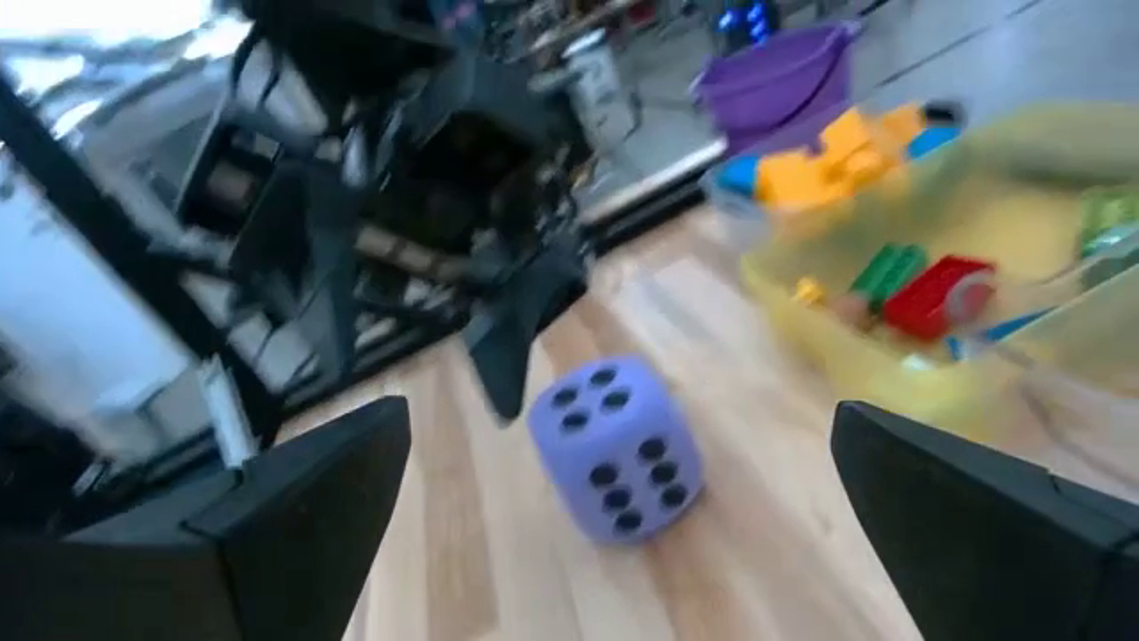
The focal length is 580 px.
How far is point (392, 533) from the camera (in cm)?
43.4
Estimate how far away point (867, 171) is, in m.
0.433
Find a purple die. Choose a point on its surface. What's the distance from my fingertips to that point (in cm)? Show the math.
Where the fingertips would meet: at (626, 421), depth ≈ 10.9 cm
Purple die: at (611, 435), depth ≈ 30.2 cm
Forward = object depth - fingertip depth = 30.2 - 10.9 = 19.3 cm
Right of the fingertips ≈ 1.1 cm
Down from the fingertips ≈ 4.0 cm
Total distance = √(forward² + right² + down²) = √(19.3² + 1.1² + 4.0²) = 19.7 cm
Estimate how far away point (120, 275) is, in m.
0.575
